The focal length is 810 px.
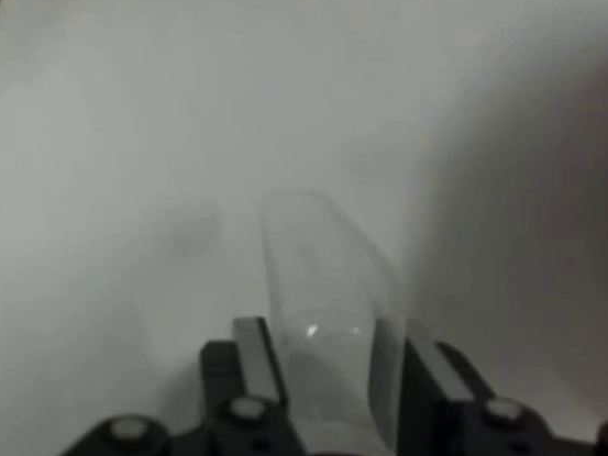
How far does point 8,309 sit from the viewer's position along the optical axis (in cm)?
22.1

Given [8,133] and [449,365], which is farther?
[8,133]

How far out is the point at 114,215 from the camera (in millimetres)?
222

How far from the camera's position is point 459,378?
5.59 inches

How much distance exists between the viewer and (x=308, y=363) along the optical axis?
0.507 feet

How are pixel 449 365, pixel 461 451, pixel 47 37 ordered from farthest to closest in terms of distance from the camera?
pixel 47 37, pixel 449 365, pixel 461 451

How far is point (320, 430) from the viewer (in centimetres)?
14.9

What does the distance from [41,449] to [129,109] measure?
104 millimetres

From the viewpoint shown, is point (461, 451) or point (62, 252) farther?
point (62, 252)

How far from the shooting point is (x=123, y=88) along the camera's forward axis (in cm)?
21.7

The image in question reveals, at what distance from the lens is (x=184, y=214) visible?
0.225 metres

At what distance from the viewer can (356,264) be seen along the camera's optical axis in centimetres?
17.7

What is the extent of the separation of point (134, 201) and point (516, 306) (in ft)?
0.374

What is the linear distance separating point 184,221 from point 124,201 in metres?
0.018

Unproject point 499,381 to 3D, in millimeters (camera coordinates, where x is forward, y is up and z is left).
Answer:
(249, -46, -57)

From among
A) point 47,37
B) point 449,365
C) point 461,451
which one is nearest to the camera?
point 461,451

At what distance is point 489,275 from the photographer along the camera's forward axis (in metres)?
0.243

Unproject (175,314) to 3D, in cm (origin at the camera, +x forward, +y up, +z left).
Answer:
(22.9, -2.5, 3.7)

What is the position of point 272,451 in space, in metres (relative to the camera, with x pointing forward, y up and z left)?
(0.115, -0.032, 0.005)

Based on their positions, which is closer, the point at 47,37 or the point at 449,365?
the point at 449,365

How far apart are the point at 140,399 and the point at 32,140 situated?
0.081 meters

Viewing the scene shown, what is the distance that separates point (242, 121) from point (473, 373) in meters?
0.107

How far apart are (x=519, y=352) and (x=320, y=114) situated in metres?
0.092
